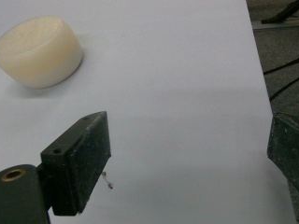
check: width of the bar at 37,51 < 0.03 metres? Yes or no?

No.

